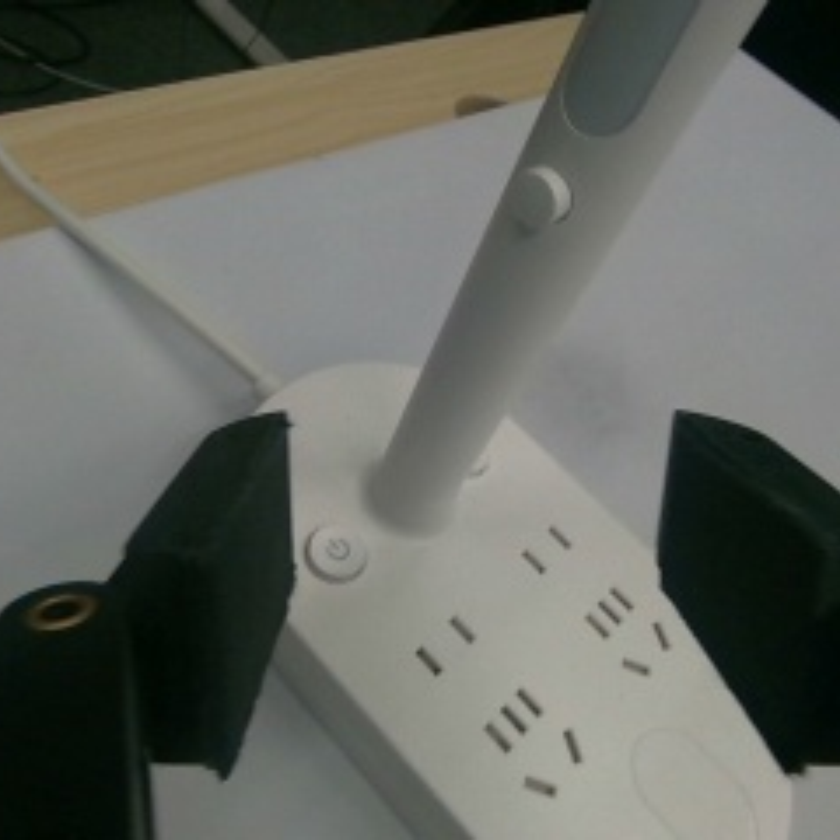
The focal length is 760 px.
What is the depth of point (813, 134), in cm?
50.5
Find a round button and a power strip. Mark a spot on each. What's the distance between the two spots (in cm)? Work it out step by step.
Round button: at (334, 547), depth ~ 19.7 cm
Power strip: at (495, 663), depth ~ 19.2 cm
Gap across the image ~ 5.0 cm
Depth gap = 19.7 - 19.2 = 0.5 cm
Total distance = sqrt(gap across the image**2 + depth gap**2) = sqrt(5.0**2 + 0.5**2) = 5.0 cm
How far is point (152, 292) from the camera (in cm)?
26.2
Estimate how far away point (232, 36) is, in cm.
174.1
